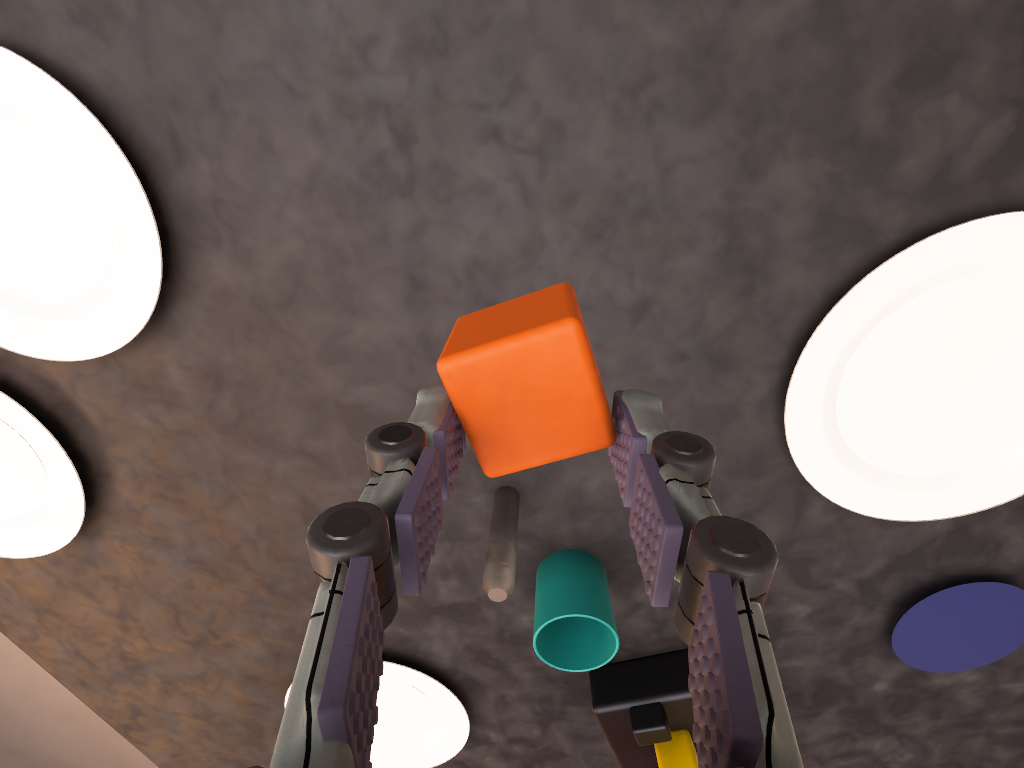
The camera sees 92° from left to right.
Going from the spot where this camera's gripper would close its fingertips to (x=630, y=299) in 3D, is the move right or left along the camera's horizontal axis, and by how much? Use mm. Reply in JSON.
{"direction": "right", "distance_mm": 97}

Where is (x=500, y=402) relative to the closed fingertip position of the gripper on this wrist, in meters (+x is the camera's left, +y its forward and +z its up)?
(0.010, -0.006, 0.014)

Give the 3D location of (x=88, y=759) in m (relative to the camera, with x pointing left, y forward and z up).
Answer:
(1.978, 2.320, -1.754)

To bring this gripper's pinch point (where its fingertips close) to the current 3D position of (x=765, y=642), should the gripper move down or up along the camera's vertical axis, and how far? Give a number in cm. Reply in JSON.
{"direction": "down", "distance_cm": 2.3}

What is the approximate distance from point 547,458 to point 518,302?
0.048m

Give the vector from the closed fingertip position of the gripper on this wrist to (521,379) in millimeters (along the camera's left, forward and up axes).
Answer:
(4, -9, 20)

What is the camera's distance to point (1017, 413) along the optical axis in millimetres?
457

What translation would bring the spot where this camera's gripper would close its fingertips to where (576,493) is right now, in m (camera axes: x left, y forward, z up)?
(-0.062, 0.390, -0.098)

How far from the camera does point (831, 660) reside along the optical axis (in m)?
0.622

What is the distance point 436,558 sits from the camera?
22.81 inches

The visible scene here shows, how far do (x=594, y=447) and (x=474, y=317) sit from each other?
54 millimetres

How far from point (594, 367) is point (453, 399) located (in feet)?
0.126

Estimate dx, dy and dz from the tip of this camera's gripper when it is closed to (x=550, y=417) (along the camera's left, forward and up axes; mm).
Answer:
(-3, -5, 10)

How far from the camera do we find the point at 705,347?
0.450 meters

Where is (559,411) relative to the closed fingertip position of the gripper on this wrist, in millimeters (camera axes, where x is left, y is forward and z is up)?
(-6, -6, 11)

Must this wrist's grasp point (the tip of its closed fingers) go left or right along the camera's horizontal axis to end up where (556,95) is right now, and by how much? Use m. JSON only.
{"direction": "right", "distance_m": 0.026}

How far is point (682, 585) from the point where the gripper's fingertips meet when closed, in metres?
0.054

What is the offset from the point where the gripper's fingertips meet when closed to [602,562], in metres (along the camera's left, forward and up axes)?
(-0.097, 0.431, -0.186)

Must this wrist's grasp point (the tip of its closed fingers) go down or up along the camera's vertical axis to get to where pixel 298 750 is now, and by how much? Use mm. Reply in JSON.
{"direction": "down", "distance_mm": 29}

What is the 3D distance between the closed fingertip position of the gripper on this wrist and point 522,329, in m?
0.035
